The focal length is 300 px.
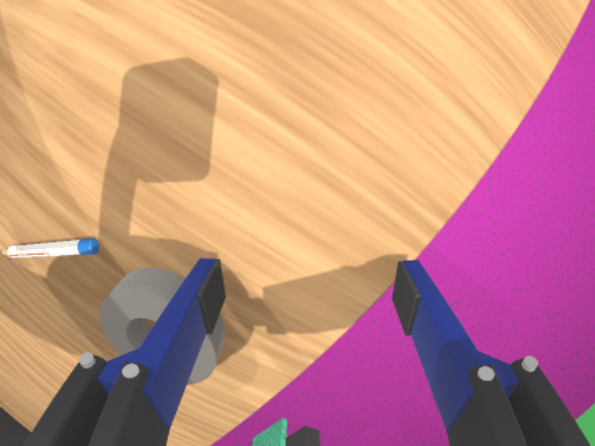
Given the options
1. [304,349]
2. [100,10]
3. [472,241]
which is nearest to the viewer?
[100,10]

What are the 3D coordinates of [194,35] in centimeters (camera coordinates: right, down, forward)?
(-3.9, -7.0, 9.3)

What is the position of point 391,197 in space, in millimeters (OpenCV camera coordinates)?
(37, -10, 114)

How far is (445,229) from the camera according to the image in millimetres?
1063

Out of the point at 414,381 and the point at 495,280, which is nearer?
the point at 495,280

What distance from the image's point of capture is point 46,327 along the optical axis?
161 millimetres

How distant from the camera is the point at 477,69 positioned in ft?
0.300

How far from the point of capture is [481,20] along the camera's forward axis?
0.273ft

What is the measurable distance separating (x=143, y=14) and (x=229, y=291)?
0.127 m

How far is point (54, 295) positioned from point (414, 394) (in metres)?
1.820

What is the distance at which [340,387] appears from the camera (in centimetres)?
143.2

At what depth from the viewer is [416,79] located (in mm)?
96

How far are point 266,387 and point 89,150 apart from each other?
15.9cm

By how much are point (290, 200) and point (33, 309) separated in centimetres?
21.0

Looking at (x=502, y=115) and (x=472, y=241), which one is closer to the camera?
(x=502, y=115)

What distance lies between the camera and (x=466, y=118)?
0.100 m

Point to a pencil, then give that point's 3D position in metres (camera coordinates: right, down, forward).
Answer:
(54, 248), at (-0.129, 0.014, 0.123)

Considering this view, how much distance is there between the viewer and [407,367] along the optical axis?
1365mm
